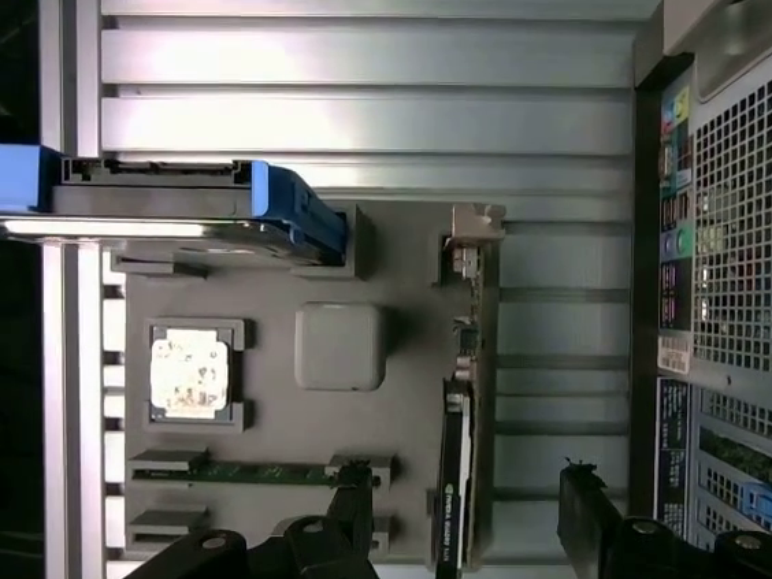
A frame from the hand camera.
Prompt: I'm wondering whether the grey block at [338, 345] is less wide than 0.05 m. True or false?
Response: true

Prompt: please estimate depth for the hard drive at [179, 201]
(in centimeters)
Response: 16.4

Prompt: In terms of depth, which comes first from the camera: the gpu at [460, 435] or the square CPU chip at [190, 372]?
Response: gpu

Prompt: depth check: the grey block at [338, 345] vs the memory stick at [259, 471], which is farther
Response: memory stick

